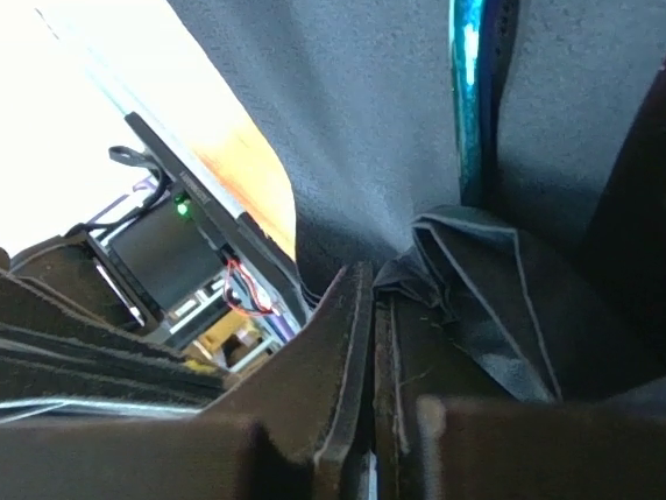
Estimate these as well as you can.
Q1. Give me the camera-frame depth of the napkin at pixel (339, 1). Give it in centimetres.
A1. 13.4 cm

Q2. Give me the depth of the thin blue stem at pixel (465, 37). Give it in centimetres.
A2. 11.1 cm

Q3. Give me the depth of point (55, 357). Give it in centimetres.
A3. 17.4 cm

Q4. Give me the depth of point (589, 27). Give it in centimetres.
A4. 9.5 cm

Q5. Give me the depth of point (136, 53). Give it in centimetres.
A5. 36.5 cm

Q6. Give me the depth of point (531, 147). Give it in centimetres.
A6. 12.0 cm

